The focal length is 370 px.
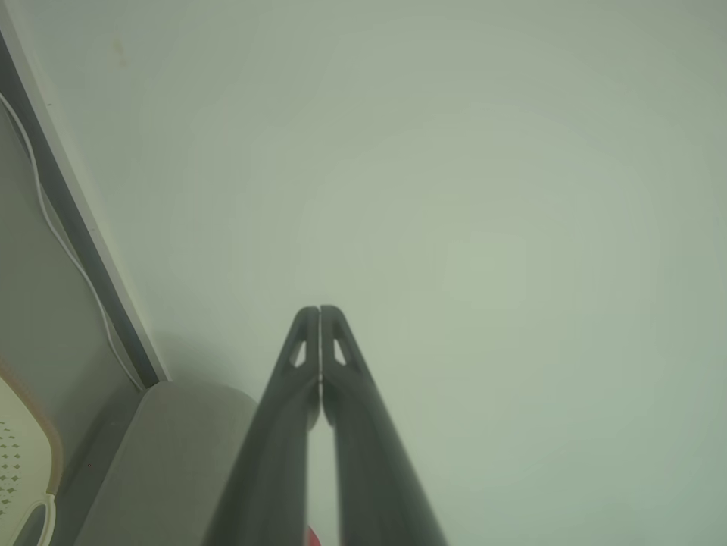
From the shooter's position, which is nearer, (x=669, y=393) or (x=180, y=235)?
(x=180, y=235)

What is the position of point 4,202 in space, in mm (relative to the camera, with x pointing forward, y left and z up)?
(518, 570, 114)

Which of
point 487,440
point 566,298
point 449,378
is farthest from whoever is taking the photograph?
point 487,440

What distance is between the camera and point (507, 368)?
0.864 metres

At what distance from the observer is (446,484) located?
113.2cm

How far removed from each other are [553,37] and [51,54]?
0.734 meters

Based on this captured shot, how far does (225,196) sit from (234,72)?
0.198m

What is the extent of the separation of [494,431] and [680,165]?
2.326 feet

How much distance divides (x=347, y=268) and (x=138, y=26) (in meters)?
0.504

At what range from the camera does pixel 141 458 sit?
1.868ft

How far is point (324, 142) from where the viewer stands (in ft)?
1.958

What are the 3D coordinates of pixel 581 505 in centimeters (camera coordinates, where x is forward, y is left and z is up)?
(116.9, -69.2, -73.6)

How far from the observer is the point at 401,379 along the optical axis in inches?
34.80

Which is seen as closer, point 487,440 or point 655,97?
point 655,97

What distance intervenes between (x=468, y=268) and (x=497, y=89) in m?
0.306

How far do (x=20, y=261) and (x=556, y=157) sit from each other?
0.892 meters

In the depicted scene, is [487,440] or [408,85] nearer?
[408,85]

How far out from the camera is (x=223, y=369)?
2.847 feet

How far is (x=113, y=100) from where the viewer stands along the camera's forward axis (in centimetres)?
54.6

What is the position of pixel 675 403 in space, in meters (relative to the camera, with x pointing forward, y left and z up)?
(0.914, -0.753, -0.314)

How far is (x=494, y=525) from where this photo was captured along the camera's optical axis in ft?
4.135

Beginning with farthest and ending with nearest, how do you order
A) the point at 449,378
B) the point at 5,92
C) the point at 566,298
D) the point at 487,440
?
the point at 487,440
the point at 449,378
the point at 566,298
the point at 5,92

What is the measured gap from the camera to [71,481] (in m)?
0.560
